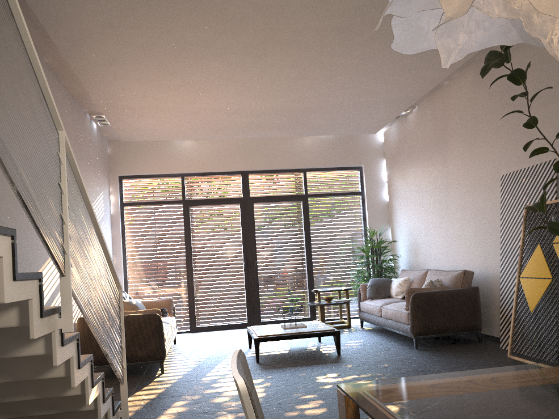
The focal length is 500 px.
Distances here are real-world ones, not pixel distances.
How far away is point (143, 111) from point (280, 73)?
2.25 meters

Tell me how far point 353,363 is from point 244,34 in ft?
11.9

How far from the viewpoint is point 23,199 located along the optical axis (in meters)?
1.93

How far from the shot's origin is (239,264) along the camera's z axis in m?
9.30

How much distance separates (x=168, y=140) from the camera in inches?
362

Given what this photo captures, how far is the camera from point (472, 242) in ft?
21.9

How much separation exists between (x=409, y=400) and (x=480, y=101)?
5667 millimetres

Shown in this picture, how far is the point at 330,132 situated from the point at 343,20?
166 inches

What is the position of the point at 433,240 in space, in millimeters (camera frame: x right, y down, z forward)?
(2405, 490, 7836)

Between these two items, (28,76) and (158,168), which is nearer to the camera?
(28,76)

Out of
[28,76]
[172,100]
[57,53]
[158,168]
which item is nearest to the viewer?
[28,76]

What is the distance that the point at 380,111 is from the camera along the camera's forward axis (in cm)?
801

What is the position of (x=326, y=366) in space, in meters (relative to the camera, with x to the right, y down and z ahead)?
(0.51, 1.71, 5.38)

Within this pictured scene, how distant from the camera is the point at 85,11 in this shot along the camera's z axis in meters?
4.42

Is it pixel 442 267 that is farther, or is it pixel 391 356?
pixel 442 267

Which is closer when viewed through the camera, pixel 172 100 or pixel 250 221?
pixel 172 100

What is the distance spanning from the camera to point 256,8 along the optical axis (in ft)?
14.9

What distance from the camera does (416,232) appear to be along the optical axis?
846 cm

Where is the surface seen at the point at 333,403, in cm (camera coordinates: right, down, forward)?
(43, 156, 395)

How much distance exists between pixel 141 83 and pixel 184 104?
93 cm

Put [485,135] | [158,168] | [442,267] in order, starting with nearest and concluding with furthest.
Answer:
1. [485,135]
2. [442,267]
3. [158,168]

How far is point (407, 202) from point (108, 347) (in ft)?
21.4

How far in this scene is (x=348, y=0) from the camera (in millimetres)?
4532
